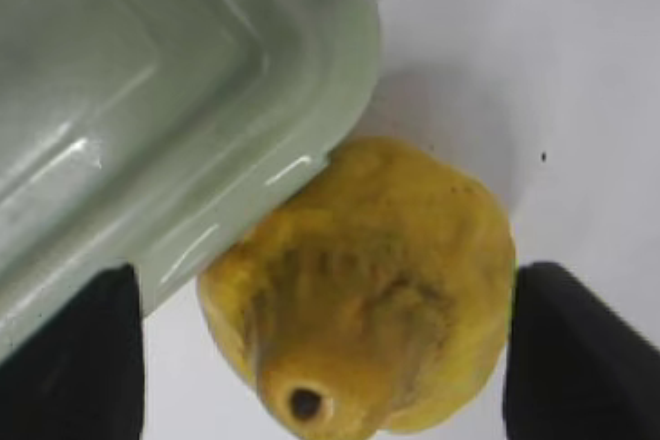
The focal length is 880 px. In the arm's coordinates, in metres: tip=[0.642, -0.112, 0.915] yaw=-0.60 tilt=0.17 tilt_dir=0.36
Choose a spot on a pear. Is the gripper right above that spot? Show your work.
Pear: pixel (367, 283)
Spot straight below the gripper: (285, 164)
Error right in the image: about 0.016 m
Error up in the image: about -0.022 m
Image right, in the arm's axes = (cos(yaw), sin(yaw)) = (cos(-0.60), sin(-0.60)) = (0.825, -0.565)
Image up, in the arm's axes = (-sin(yaw), cos(yaw)) = (0.565, 0.825)
Move = error right * image right + error up * image up = 0.016 * (0.825, -0.565) + (-0.022) * (0.565, 0.825) = (0.001, -0.027) m
Goal = tip + move = (0.642, -0.112) + (0.001, -0.027) = (0.643, -0.139) m
Distance to move = sqrt(0.001^2 + (-0.027)^2) = 0.027 m
Lined up (within 0.02 m)? 0.027 >= 0.02, so no
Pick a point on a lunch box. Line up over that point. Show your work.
Lunch box: pixel (26, 84)
Spot straight below the gripper: (285, 164)
Error right in the image: about -0.052 m
Error up in the image: about 0.019 m
Image right, in the arm's axes = (cos(yaw), sin(yaw)) = (cos(-0.60), sin(-0.60)) = (0.825, -0.565)
Image up, in the arm's axes = (-sin(yaw), cos(yaw)) = (0.565, 0.825)
Move = error right * image right + error up * image up = -0.052 * (0.825, -0.565) + 0.019 * (0.565, 0.825) = (-0.032, 0.045) m
Goal = tip + move = (0.642, -0.112) + (-0.032, 0.045) = (0.610, -0.067) m
Distance to move = sqrt((-0.032)^2 + 0.045^2) = 0.055 m
Lined up before the move (within 0.02 m)? 0.055 >= 0.02, so no
